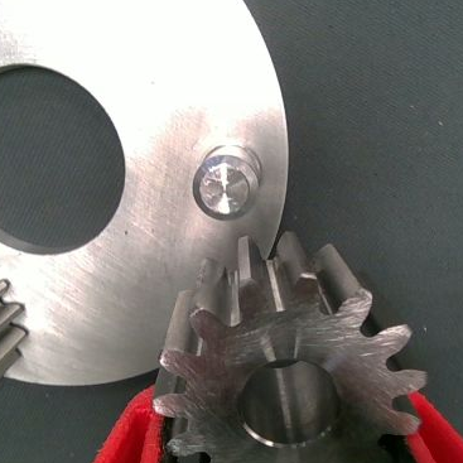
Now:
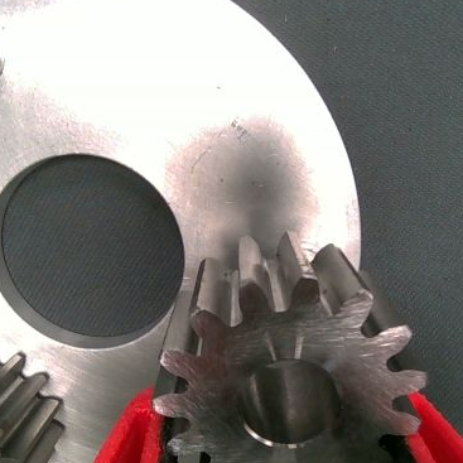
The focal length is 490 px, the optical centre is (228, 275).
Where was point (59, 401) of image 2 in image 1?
[21, 306]
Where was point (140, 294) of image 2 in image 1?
[90, 202]
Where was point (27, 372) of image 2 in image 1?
out of view
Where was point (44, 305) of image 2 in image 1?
[3, 218]
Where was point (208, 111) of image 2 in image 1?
[136, 16]
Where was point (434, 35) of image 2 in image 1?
out of view
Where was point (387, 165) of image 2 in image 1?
[313, 65]
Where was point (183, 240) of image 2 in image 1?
[123, 145]
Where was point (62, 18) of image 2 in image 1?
out of view
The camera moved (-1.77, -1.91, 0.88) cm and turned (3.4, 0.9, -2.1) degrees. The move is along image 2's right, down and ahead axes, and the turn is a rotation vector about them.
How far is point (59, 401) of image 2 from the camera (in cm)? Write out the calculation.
Same point in image 1: (21, 306)
Lens distortion: small
Without the rotation = (21, 306) rotated by (-3.4, -0.9, 2.1) degrees = (9, 328)
Disparity in y = 328 - 401 = -73 px
Pixels from centre = 328 - 275 = 53 px
Depth = (focal length * move down - pixels from centre * move ahead) / disparity = (490 * (-1.91) - 53 * 0.88) / (-73) = (-935.9 - 46.64) / (-73) = -982.54 / (-73) = 13.5 cm
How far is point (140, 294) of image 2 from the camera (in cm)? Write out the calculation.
Same point in image 1: (90, 202)
Lens distortion: small
Without the rotation = (90, 202) rotated by (-3.4, -0.9, 2.1) degrees = (85, 226)
Disparity in y = 226 - 294 = -68 px
Pixels from centre = 226 - 275 = -49 px
Depth = (focal length * move down - pixels from centre * move ahead) / disparity = (490 * (-1.91) - (-49) * 0.88) / (-68) = (-935.9 - (-43.12)) / (-68) = -892.78 / (-68) = 13.1 cm
